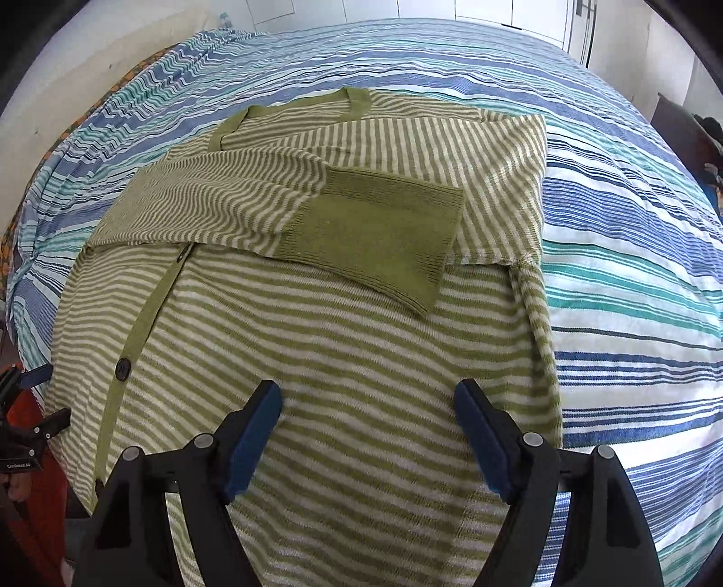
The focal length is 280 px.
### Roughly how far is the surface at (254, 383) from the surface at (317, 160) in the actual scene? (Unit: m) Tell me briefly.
It comes to 0.143 m.

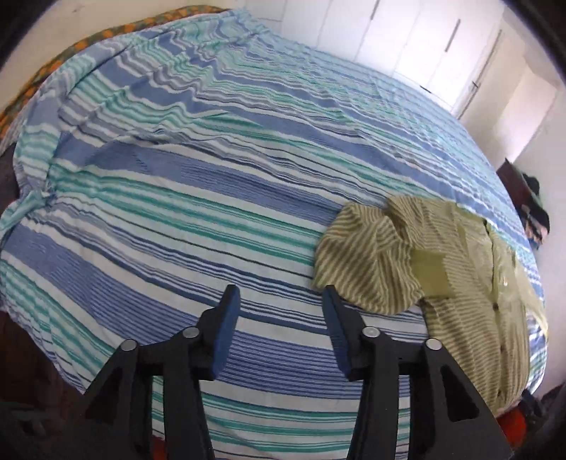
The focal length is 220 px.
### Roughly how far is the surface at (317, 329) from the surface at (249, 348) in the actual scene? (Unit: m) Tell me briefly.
It comes to 0.066 m.

